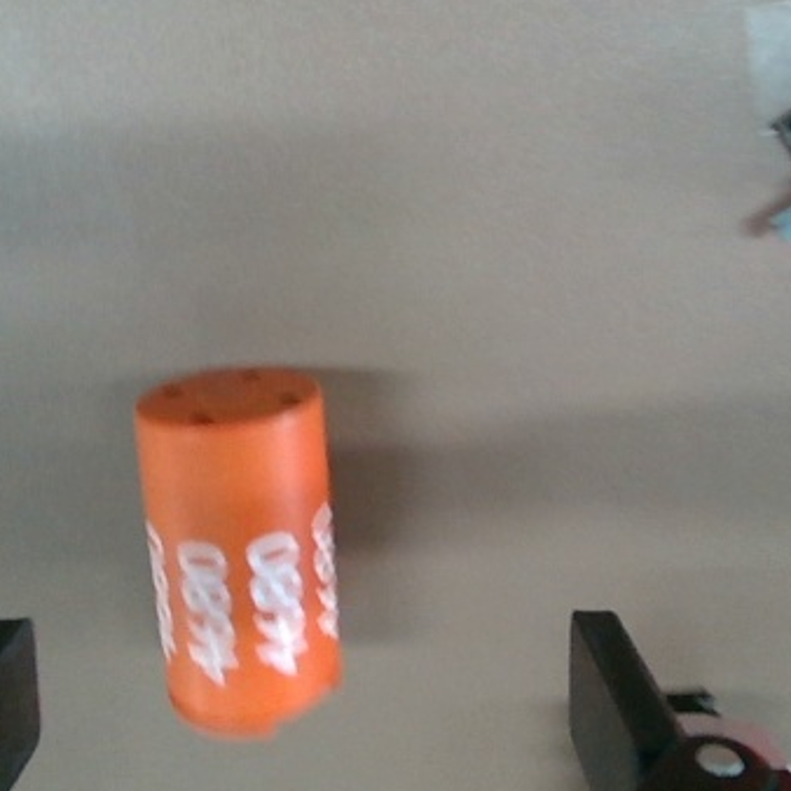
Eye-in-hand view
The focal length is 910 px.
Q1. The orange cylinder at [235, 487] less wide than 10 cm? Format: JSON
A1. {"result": true}

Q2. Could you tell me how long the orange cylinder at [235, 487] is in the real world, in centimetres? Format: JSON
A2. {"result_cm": 9.0}

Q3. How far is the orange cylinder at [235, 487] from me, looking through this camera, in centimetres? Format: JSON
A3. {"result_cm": 20.6}

